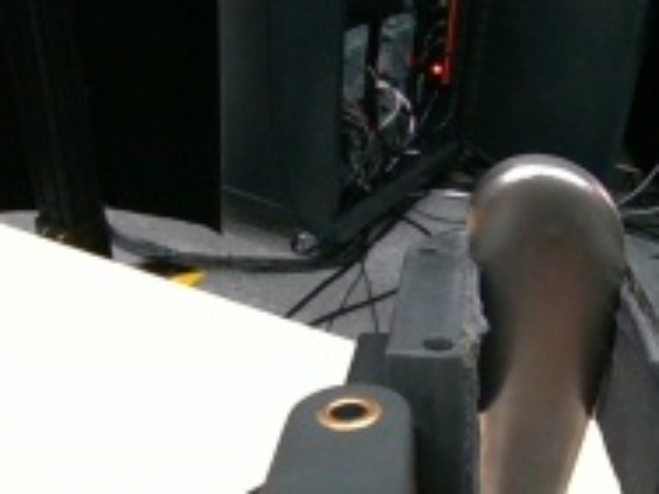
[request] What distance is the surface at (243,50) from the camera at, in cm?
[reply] Approximately 149.7 centimetres.
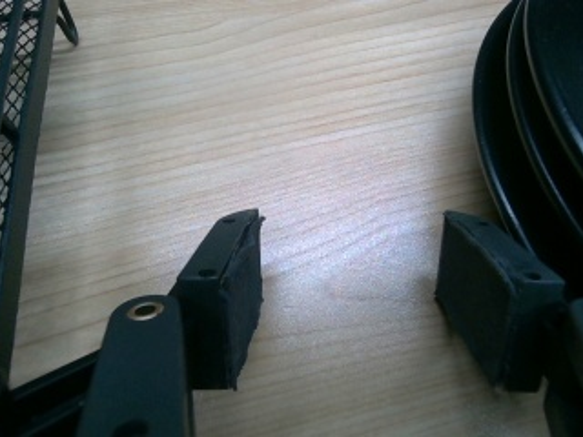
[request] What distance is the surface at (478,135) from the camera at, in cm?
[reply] Approximately 11.5 centimetres.
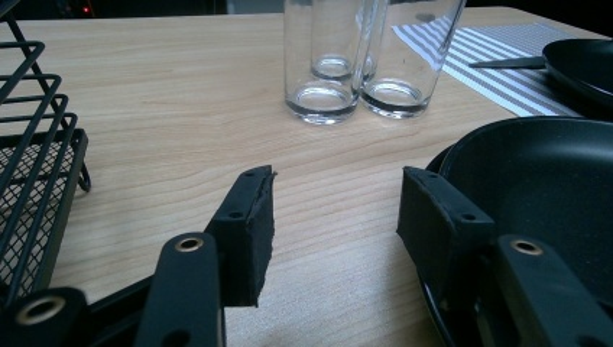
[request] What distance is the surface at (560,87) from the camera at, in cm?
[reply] Approximately 31.1 centimetres.
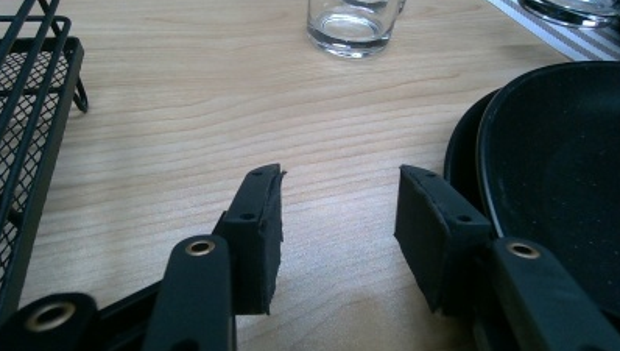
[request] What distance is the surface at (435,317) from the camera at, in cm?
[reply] Approximately 11.6 centimetres.
